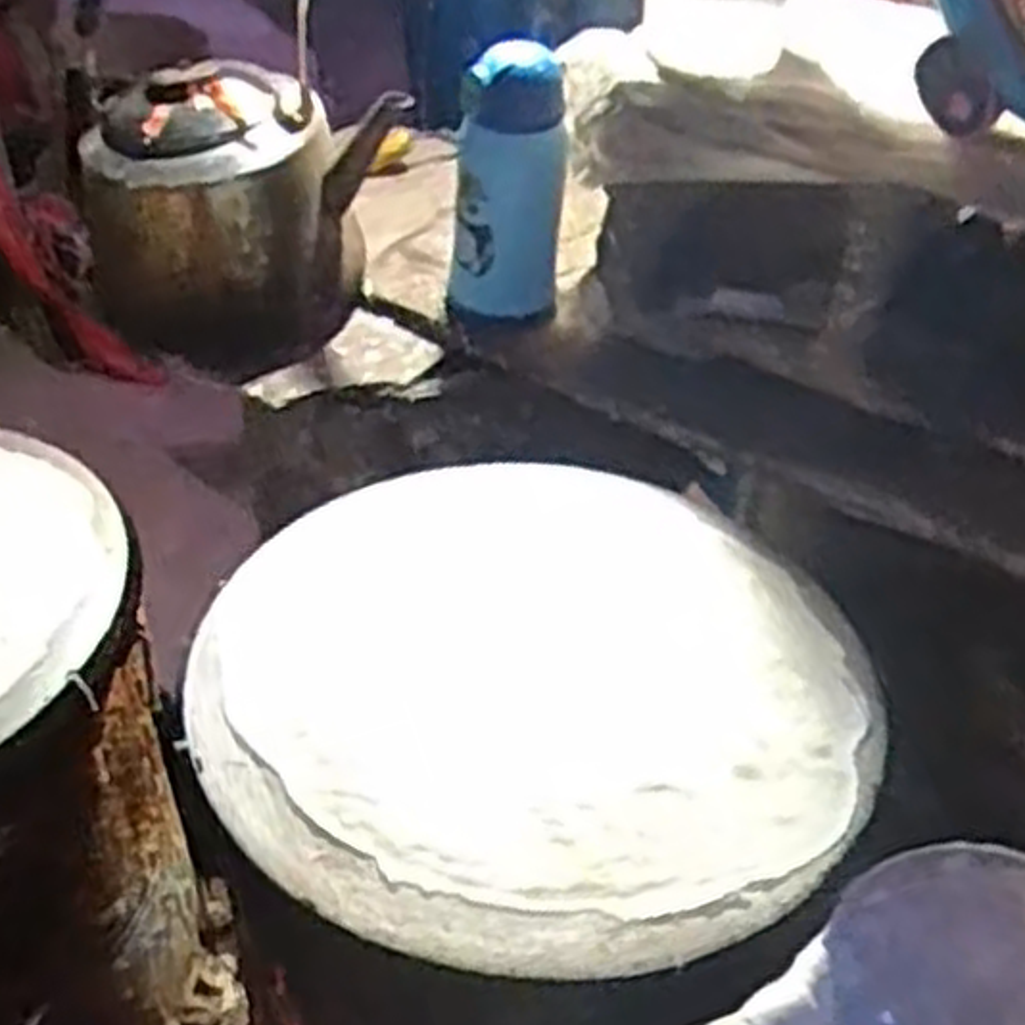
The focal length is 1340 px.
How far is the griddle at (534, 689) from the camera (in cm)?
75.4
